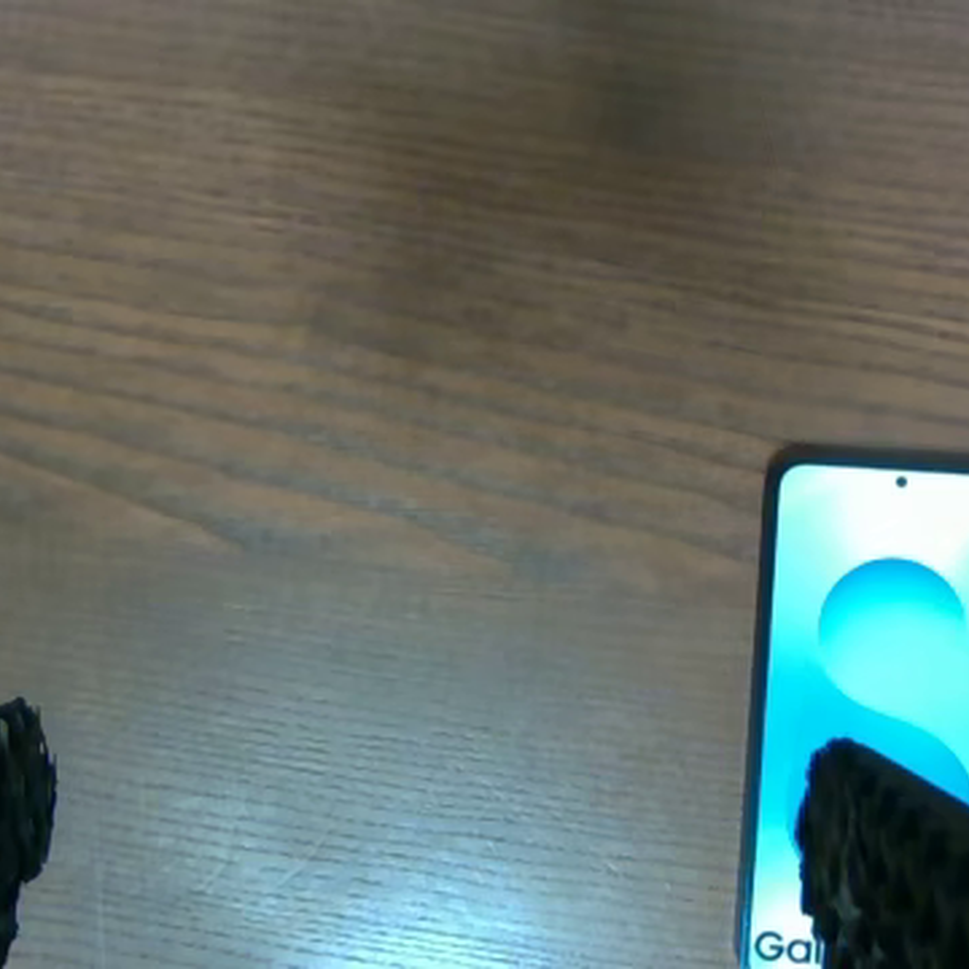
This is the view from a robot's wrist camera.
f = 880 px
the phone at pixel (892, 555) range from camera (inches):
10.1
sideways alignment to the phone (inches):
right: 5.5
